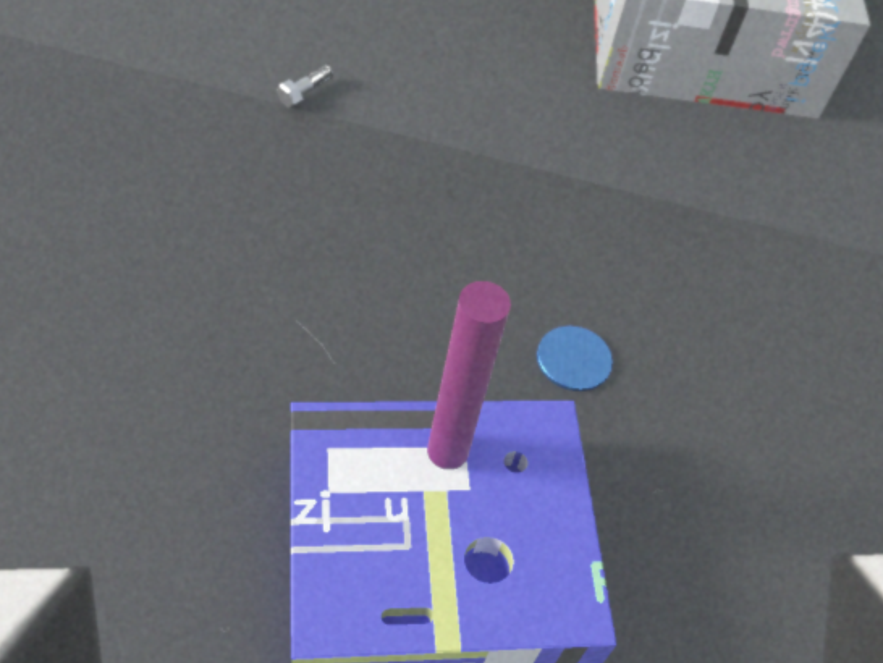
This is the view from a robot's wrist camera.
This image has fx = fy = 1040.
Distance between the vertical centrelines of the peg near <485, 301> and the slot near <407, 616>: 4.5 cm
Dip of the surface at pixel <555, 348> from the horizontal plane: 0°
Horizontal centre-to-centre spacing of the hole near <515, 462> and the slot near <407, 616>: 5.0 cm
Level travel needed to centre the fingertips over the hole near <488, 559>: 7.6 cm
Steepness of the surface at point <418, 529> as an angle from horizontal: 0°
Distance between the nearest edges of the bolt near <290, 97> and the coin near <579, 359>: 11.9 cm
